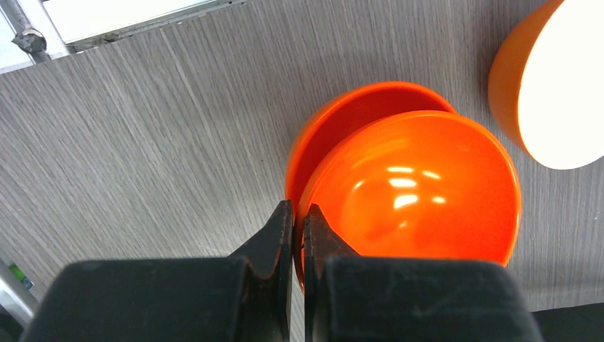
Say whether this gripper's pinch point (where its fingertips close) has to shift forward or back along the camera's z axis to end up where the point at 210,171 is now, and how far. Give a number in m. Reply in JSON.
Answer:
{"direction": "forward", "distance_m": 0.050}

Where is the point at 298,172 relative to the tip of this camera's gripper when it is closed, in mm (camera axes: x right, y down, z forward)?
(1, -18, 9)

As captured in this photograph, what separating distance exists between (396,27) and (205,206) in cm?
17.3

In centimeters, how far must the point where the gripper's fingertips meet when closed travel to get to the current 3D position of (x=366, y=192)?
4.0

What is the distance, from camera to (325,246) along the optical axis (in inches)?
3.50

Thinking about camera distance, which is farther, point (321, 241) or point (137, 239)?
point (137, 239)

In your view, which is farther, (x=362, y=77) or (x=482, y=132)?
(x=362, y=77)

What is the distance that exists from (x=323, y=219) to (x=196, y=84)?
0.119 metres

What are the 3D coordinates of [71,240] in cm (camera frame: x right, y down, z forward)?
(-14.4, 4.2, 19.0)

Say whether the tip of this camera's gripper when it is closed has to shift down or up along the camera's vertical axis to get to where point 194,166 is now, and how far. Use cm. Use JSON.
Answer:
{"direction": "up", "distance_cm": 2.2}

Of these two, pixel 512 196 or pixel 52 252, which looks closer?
pixel 512 196

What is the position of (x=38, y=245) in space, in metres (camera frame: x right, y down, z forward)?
(-0.161, 0.044, 0.186)

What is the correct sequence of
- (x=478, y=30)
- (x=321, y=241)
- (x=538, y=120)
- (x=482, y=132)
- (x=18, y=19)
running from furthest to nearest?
(x=478, y=30), (x=538, y=120), (x=18, y=19), (x=482, y=132), (x=321, y=241)

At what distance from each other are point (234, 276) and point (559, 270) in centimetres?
43.3

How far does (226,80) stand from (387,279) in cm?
17.5

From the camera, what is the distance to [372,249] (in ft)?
0.553

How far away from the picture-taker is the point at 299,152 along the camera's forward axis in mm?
158

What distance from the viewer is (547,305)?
35.3 cm

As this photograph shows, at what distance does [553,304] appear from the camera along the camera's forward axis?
0.356m

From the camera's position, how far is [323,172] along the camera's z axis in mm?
122

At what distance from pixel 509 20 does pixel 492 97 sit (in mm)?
63

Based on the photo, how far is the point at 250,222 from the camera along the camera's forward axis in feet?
0.718

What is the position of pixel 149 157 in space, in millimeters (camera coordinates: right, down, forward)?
(-93, -10, 187)

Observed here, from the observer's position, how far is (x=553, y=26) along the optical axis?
167mm

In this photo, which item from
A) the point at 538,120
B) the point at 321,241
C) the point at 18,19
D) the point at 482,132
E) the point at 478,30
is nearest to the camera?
the point at 321,241

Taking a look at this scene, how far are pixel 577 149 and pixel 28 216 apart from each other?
0.348 metres

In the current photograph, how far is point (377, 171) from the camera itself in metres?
0.161
